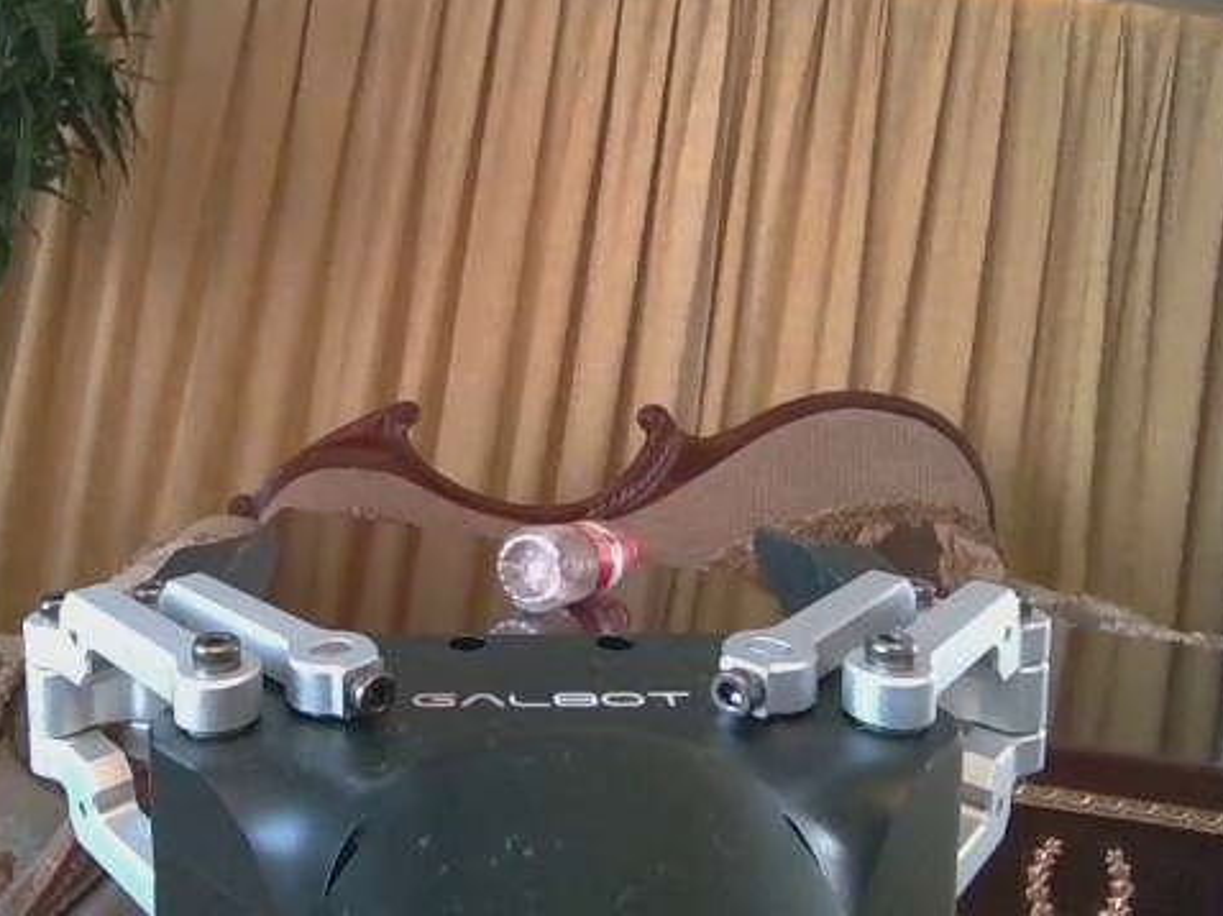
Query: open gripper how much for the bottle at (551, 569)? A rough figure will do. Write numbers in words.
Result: six centimetres
